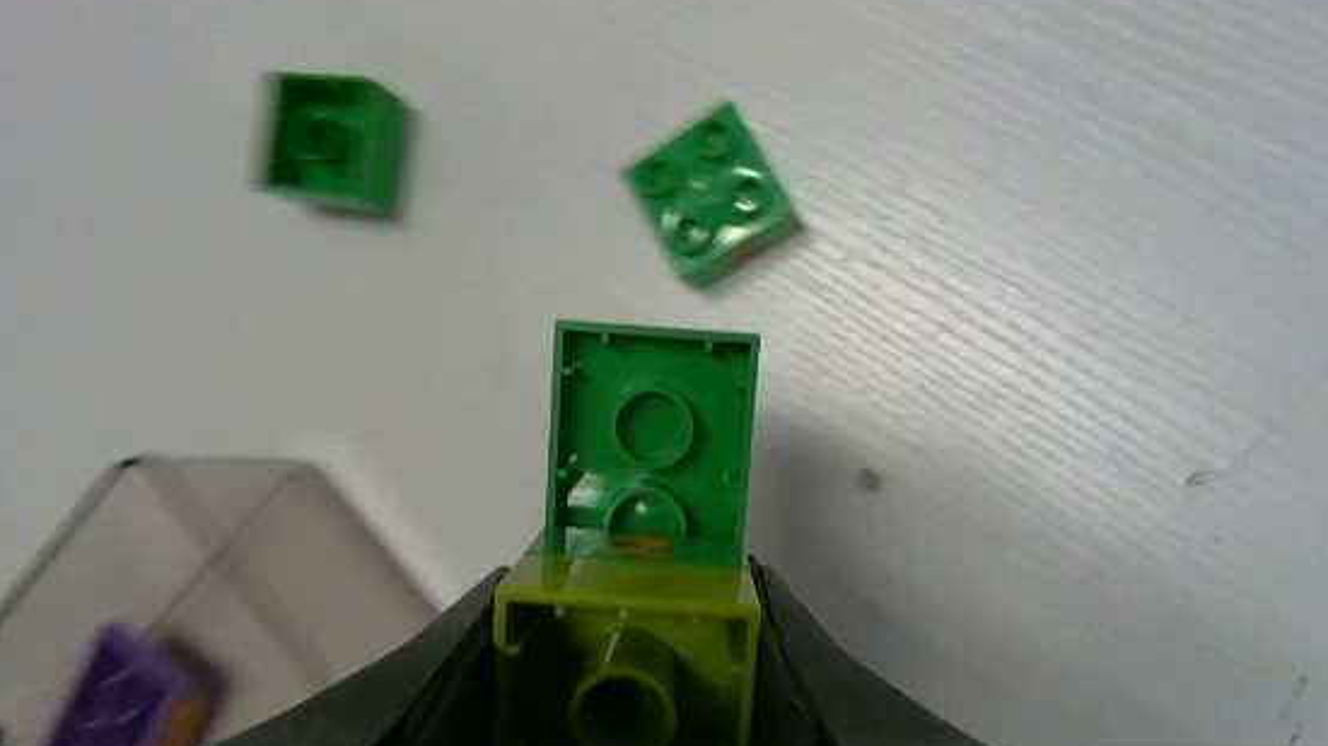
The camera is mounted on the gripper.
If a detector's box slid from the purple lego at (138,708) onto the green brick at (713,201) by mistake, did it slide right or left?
right
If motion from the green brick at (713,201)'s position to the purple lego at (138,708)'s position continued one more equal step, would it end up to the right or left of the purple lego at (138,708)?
left
